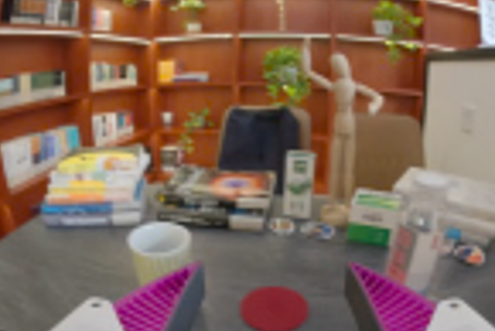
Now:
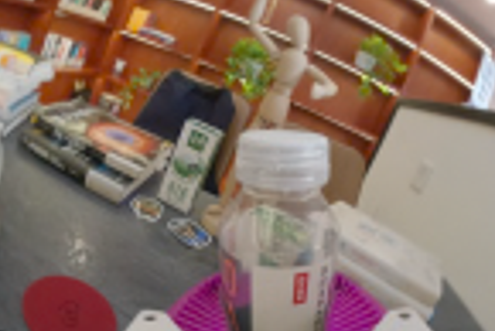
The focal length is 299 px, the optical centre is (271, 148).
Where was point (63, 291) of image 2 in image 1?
[263, 297]
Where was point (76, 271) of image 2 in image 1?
[263, 282]
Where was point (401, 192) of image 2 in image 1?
[457, 138]
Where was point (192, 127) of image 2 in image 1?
[293, 159]
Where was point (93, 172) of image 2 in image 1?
[234, 216]
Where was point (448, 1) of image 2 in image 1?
out of view
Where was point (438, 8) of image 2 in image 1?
out of view
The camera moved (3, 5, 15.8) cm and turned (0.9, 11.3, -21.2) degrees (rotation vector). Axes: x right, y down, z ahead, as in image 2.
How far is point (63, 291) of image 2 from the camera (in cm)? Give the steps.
In image 1: (263, 297)
Lens distortion: too large to triangulate
Depth by eye ~ 18.7 cm
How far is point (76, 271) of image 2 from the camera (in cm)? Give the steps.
In image 1: (263, 282)
Lens distortion: too large to triangulate
Depth by eye ~ 22.3 cm
